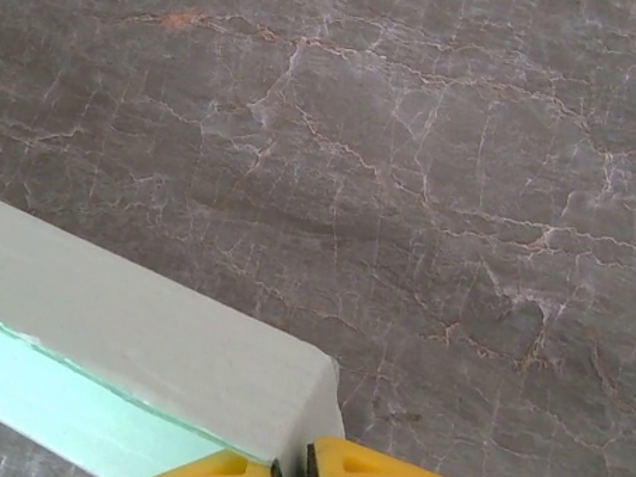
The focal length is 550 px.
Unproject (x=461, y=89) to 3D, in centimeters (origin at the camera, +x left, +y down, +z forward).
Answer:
(-6.4, -6.7, 25.2)

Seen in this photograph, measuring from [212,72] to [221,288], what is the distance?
0.343 ft

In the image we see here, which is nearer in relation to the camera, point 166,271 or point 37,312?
point 37,312

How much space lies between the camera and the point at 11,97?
0.255 meters

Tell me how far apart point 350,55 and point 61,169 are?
142 mm

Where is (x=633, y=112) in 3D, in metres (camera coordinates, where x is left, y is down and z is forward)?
(-0.139, -0.055, 0.247)

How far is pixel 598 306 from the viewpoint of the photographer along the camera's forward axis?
0.719 feet

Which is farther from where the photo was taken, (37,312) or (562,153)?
(562,153)

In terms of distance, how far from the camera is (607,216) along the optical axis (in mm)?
231

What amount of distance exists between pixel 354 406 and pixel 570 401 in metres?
0.081

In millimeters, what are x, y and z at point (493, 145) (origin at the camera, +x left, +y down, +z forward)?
(-76, -40, 243)

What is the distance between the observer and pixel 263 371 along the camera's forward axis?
9.6 cm

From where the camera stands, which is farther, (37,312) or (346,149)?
(346,149)

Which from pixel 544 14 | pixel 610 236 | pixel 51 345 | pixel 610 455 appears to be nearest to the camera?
pixel 51 345

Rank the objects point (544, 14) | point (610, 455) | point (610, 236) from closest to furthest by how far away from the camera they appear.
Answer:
point (610, 455), point (610, 236), point (544, 14)

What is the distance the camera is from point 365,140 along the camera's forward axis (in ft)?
0.802

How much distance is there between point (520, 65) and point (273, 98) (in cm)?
11.4

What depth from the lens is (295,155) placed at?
0.796 feet

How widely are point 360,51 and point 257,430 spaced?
0.694 ft

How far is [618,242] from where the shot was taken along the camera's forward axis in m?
0.228

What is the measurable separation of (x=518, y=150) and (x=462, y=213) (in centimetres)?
3.9

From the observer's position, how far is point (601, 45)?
10.17 inches

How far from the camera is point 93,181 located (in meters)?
0.240
